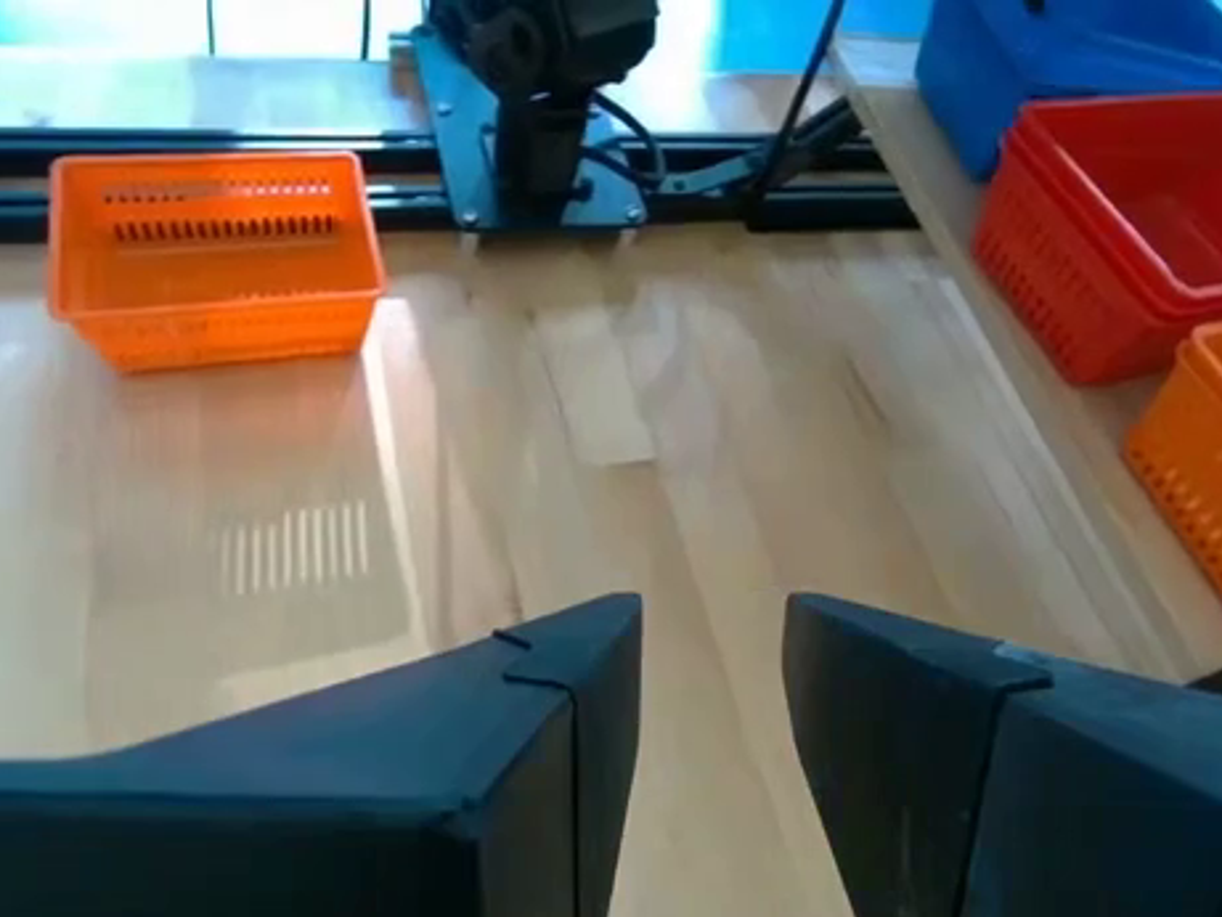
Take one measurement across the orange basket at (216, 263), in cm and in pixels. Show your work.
Real size ≈ 11.9 cm
Edge pixels: (214, 154), (218, 361)
Apparent size = sqrt((218 - 214)^2 + (361 - 154)^2) = 207 px
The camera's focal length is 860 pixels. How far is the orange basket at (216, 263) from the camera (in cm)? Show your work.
Distance = focal length * real size / apparent size = 860 * 11.9 / 207 = 49.4 cm
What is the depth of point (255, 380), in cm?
47.8
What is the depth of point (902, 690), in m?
0.07
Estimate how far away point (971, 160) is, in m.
0.45
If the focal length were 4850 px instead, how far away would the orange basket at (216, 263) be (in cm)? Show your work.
Distance = focal length * real size / apparent size = 4850 * 11.9 / 207 = 278.8 cm
